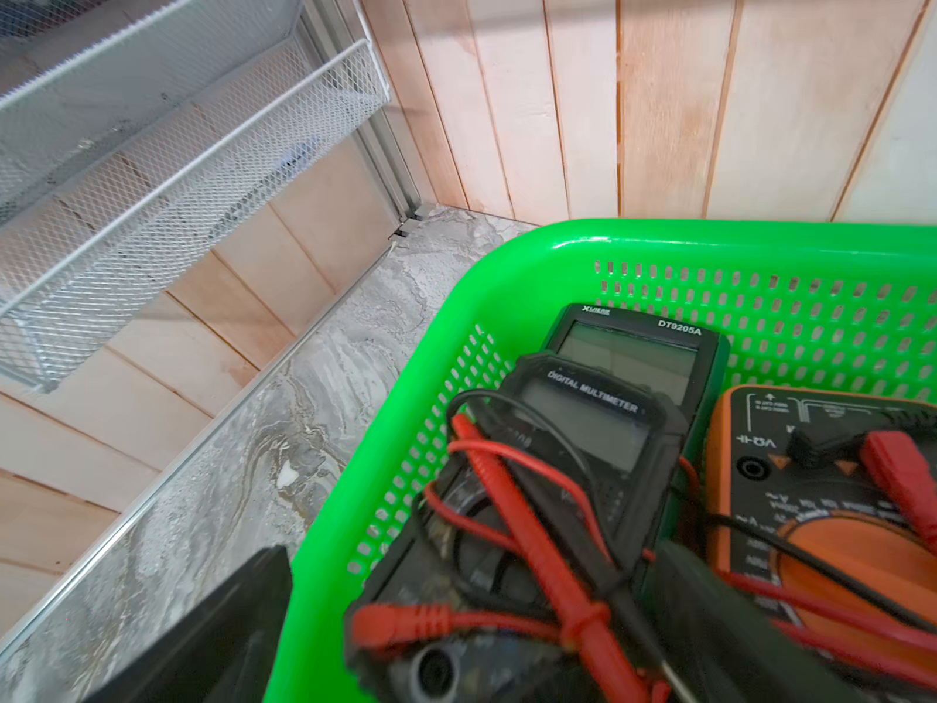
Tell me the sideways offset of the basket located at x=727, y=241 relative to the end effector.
Just about 115 millimetres right.

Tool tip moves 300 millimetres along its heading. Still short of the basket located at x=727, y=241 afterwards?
no

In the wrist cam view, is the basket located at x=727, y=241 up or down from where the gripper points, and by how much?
Moving 48 millimetres up aligns it.

